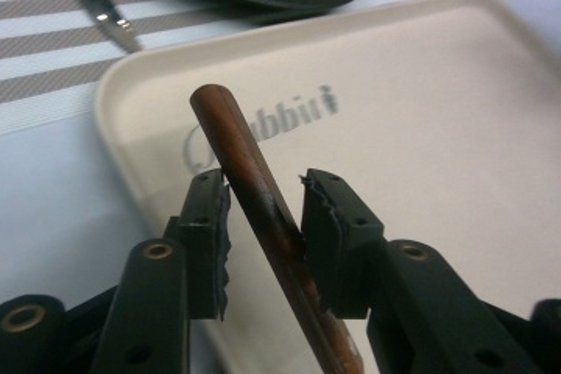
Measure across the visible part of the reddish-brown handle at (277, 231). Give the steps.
Actual span ≈ 1.2 cm
Opposite edges: (258, 241), (295, 223)
Span in pixels = sqrt((295 - 258)^2 + (241 - 223)^2) = 41 px
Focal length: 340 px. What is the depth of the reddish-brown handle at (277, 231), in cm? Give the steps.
Distance = focal length * actual span / span in pixels = 340 * 1.2 / 41 = 10.0 cm
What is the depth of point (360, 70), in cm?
21.3
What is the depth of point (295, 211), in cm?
15.1
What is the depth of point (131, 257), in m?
0.07
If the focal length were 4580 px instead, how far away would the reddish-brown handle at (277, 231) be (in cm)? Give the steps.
Distance = focal length * actual span / span in pixels = 4580 * 1.2 / 41 = 134.0 cm
